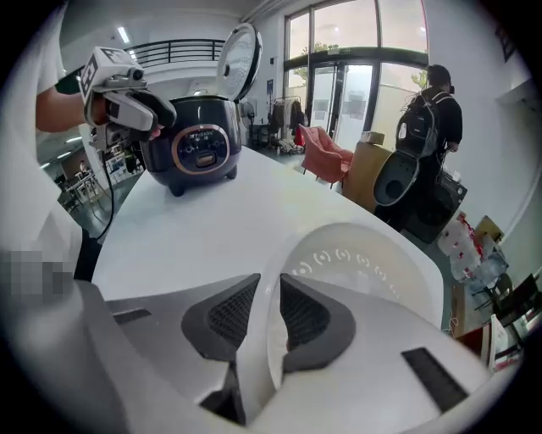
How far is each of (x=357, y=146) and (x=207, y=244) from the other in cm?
176.5

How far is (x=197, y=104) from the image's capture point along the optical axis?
185 millimetres

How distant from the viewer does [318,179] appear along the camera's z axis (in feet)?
7.29

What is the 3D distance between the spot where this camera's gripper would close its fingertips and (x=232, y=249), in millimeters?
112

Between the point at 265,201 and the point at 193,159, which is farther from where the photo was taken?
the point at 265,201

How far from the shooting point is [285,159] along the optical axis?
9.916 feet

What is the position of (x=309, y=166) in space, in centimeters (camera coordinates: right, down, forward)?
(51.8, -62.7, 166.8)

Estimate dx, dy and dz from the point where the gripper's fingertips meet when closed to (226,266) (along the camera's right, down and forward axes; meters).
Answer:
(-0.061, 0.028, 0.071)

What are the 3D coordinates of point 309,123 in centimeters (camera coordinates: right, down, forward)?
(100.5, -236.5, 294.5)

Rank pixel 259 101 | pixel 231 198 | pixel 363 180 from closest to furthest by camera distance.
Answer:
pixel 231 198 → pixel 363 180 → pixel 259 101

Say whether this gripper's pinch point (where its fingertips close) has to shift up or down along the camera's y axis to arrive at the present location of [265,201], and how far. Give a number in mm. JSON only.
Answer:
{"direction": "up", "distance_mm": 80}

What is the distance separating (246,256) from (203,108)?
11.51 inches

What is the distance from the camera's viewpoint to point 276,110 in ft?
9.86

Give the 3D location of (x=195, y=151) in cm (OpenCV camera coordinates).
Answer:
(-15.6, -12.4, 22.5)

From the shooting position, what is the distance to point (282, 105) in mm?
2937

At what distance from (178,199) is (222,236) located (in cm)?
19.0

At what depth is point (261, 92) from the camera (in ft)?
10.85

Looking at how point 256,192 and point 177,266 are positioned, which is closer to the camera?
point 177,266

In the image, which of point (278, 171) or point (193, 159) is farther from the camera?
point (278, 171)

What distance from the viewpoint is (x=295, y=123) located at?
2.73 meters

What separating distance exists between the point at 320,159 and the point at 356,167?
0.47m

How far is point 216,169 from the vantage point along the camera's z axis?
0.28 m

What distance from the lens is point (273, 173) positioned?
0.45m

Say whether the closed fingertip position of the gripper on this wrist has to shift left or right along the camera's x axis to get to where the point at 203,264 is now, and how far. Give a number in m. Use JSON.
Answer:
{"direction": "left", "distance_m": 0.097}

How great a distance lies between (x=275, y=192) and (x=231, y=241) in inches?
7.25

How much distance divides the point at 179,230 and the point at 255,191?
207mm

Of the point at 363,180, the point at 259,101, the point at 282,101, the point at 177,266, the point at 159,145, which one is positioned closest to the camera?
the point at 177,266
